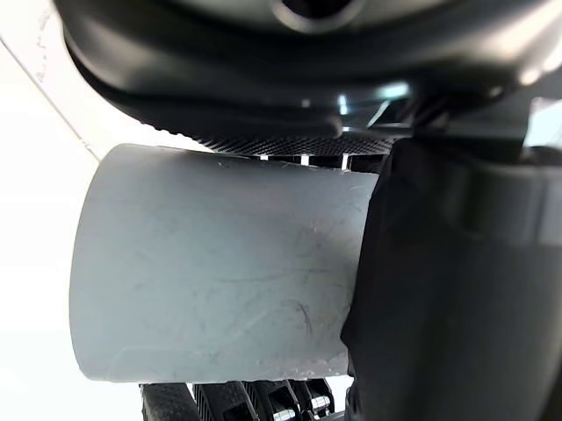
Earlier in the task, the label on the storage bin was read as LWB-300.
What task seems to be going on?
The gripper seems to be handling a pale grey, cup-like object.
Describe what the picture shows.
A close-up view shows a scuffed, pale grey, rounded object beside black gripper parts, with a bright white surface behind them.
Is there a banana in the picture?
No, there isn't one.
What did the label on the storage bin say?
LWB-300
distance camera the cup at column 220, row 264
0.063 metres
